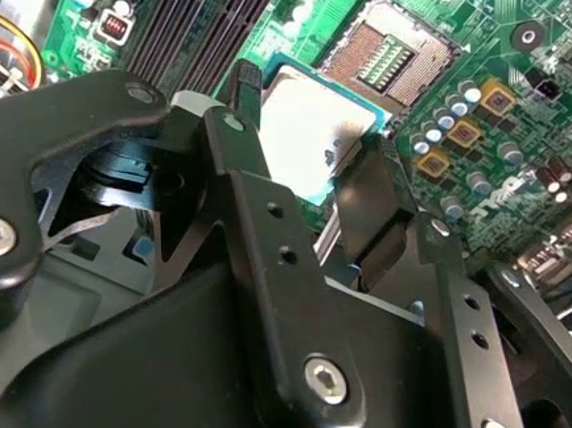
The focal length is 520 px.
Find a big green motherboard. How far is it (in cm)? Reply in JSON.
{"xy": [445, 17], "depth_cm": 19.2}
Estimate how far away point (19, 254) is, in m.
0.063
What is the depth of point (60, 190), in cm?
9.2
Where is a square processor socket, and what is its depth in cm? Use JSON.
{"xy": [387, 57], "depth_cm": 20.0}
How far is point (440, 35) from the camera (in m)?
0.193
